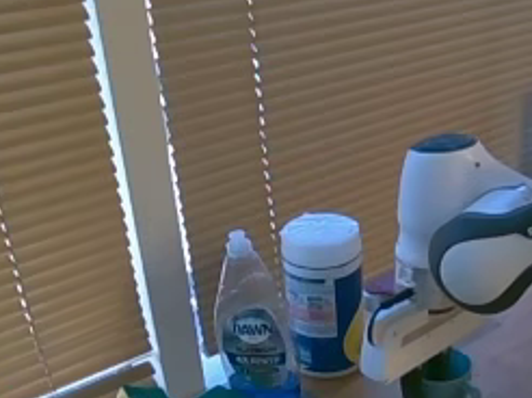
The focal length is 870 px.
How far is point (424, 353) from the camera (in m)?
0.986
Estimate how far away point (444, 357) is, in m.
1.037
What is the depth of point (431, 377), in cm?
105.5
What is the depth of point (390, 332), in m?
0.919
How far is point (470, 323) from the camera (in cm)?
103.9
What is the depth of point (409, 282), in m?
0.938
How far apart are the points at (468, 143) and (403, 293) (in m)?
0.174
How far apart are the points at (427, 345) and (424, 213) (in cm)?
16.7
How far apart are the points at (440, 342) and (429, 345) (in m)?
0.021
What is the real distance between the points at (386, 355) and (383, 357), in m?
0.003
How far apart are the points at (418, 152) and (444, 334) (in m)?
0.226
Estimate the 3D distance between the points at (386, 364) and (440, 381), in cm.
13.6
